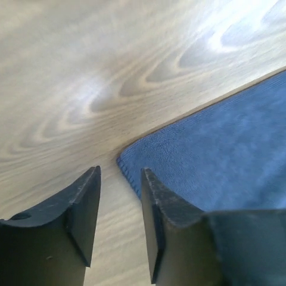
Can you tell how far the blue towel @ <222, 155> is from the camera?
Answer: 20.1 cm
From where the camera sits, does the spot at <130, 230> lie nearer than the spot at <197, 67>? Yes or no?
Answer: No
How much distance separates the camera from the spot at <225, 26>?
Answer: 17.9 cm
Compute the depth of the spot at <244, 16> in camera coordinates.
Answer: 17.8 cm
